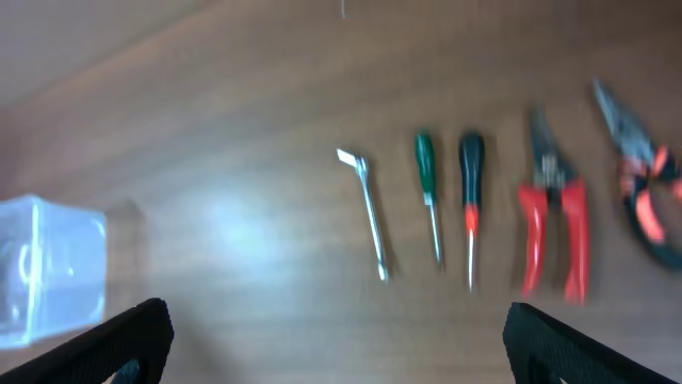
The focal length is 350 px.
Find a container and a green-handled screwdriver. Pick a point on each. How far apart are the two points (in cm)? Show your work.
Container: pixel (53, 234), depth: about 43.8 cm
Green-handled screwdriver: pixel (422, 143), depth: about 34.2 cm
Offset across the image: about 45.9 cm
Depth offset = 43.8 - 34.2 = 9.6 cm
Straight-line distance = sqrt(offset across the image^2 + depth offset^2) = sqrt(45.9^2 + 9.6^2) = 46.9 cm
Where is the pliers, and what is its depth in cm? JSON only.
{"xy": [555, 191], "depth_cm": 29.8}
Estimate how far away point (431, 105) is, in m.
0.364
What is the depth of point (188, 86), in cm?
50.3
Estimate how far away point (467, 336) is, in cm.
31.5
